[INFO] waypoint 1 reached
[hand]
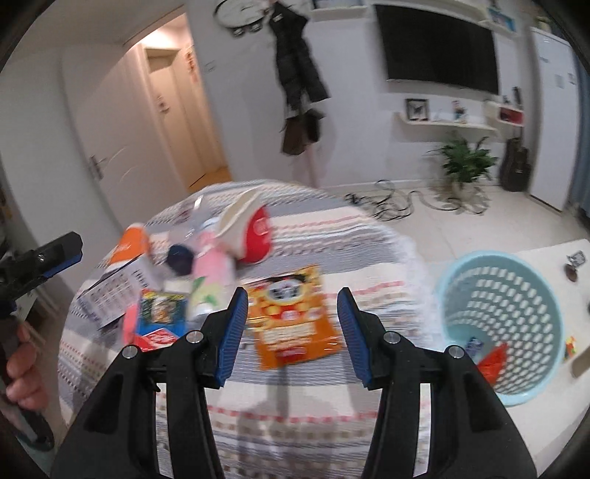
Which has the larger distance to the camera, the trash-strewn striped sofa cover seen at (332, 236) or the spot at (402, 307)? the trash-strewn striped sofa cover seen at (332, 236)
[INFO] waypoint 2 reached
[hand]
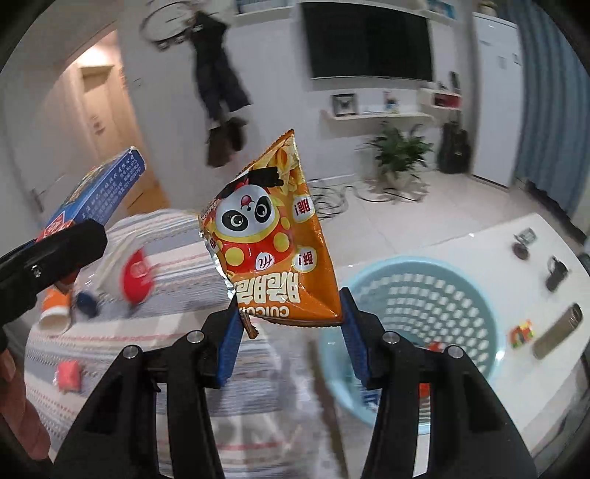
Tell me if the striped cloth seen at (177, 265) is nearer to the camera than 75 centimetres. yes
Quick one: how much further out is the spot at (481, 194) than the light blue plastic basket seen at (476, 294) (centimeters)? around 124.8 centimetres
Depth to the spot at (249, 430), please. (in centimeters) around 13.8 centimetres
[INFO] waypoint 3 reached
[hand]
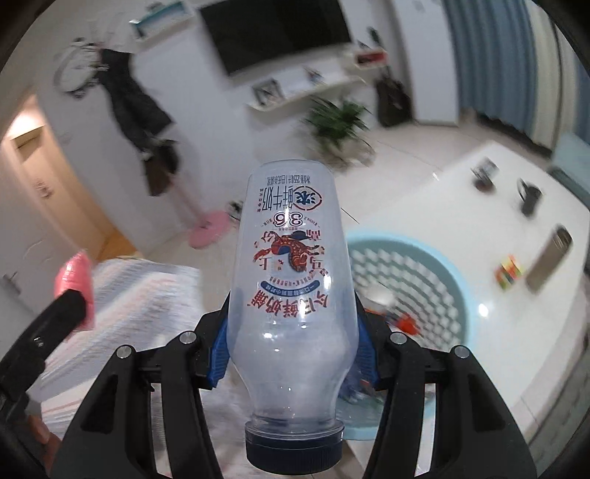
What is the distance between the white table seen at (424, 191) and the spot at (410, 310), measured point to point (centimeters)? around 49.6 centimetres
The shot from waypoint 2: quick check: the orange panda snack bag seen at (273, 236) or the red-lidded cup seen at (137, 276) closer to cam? the orange panda snack bag
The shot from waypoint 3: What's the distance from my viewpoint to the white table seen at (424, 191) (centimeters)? around 67.6 centimetres
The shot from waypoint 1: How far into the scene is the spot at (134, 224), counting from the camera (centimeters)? around 34.3 centimetres
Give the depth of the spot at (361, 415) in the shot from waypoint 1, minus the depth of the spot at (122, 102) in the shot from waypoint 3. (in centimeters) -60.5 centimetres
